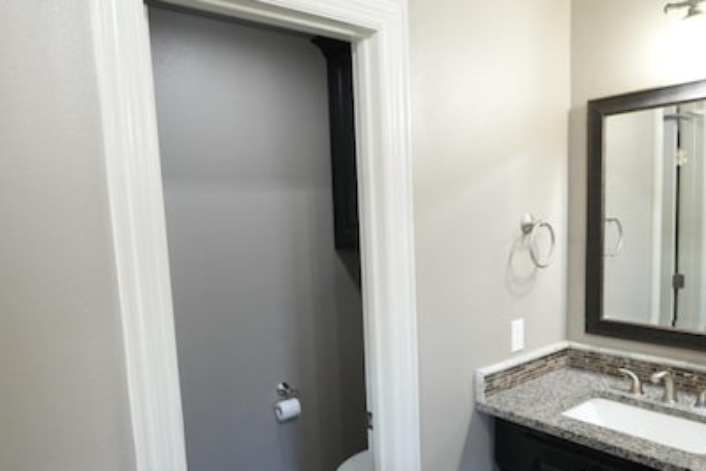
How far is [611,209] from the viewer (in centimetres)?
206

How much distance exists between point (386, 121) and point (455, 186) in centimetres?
36

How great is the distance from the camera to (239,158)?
8.36ft

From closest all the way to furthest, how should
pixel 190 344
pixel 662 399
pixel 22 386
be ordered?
pixel 22 386 < pixel 662 399 < pixel 190 344

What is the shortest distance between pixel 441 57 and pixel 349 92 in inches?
34.1

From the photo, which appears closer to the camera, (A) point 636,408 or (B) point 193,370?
(A) point 636,408

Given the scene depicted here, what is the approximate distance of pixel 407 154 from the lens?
161cm

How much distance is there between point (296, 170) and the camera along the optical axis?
2717 millimetres

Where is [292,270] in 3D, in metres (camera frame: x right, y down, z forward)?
(-0.31, 0.18, 2.71)

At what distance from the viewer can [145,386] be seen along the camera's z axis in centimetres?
115

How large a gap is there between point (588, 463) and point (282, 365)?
5.16 feet

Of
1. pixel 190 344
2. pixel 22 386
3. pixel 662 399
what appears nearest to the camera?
pixel 22 386

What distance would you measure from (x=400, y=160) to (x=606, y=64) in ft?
3.43

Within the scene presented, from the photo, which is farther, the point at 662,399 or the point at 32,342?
the point at 662,399

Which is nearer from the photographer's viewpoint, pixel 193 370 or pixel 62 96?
pixel 62 96

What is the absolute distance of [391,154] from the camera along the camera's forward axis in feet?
5.16

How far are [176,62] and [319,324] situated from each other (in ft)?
4.69

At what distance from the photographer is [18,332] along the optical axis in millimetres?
1024

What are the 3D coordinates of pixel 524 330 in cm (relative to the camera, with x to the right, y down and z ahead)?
(68, 38, 203)

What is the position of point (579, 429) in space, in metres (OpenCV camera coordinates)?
(0.71, 0.61, 1.56)

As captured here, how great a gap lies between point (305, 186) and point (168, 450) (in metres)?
1.75

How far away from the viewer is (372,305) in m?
1.61

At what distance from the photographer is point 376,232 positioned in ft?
5.20
